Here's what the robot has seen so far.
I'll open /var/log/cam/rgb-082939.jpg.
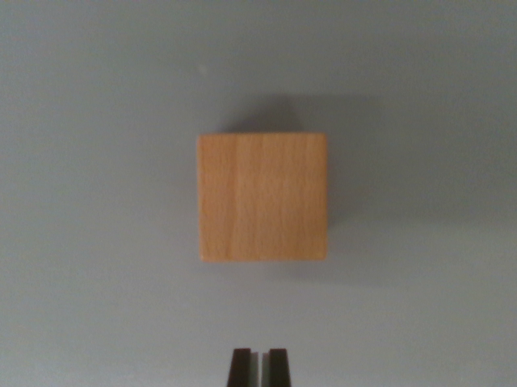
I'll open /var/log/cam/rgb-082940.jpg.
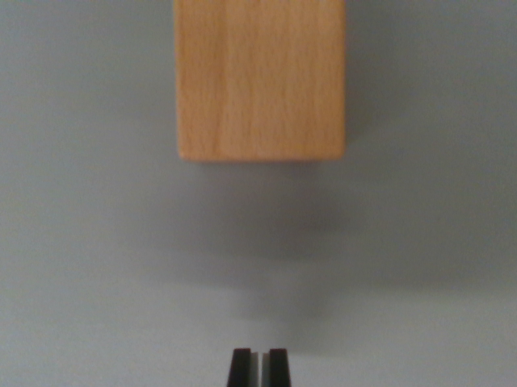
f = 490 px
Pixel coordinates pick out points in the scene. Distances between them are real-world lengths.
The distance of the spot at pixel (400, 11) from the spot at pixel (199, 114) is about 8.6 cm.
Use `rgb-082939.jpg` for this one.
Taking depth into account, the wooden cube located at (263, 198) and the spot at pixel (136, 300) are 8.2 cm apart.
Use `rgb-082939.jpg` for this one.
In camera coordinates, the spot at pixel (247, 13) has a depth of 20.4 cm.
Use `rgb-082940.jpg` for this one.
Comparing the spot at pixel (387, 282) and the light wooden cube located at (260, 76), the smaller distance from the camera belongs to the light wooden cube located at (260, 76).
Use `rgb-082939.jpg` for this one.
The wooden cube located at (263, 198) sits 16.6 cm from the camera.
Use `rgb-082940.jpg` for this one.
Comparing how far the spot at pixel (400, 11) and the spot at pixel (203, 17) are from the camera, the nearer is the spot at pixel (203, 17).
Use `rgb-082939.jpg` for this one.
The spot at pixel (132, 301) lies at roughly 21.1 cm from the camera.
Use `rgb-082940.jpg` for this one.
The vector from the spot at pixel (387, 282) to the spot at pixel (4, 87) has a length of 14.6 cm.
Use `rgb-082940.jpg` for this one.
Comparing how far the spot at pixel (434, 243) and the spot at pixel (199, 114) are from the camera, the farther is the spot at pixel (434, 243).
